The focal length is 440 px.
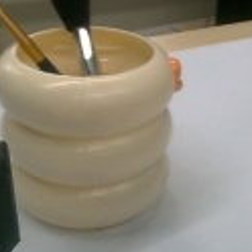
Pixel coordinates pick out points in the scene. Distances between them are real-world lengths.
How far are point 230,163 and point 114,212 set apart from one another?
0.370 ft

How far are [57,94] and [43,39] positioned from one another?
0.072m

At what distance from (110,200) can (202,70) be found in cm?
25.9

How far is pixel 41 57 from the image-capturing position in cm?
25.7

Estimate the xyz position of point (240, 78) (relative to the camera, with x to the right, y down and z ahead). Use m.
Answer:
(0.123, -0.051, 0.458)

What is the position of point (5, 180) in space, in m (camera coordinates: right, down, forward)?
(-0.023, 0.010, 0.088)

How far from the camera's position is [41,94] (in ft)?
0.737

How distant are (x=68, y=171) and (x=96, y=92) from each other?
1.90 inches

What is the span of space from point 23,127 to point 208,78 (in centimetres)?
26.0

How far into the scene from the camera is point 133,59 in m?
0.285

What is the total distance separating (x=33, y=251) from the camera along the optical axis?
0.842 feet

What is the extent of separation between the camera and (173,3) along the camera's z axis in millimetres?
1853

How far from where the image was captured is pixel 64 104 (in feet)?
0.730

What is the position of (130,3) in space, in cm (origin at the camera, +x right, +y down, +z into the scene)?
(2.5, -48.3, 173.7)

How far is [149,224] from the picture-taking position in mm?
274

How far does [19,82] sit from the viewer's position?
0.755 feet

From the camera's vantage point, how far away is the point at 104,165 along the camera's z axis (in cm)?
23.9
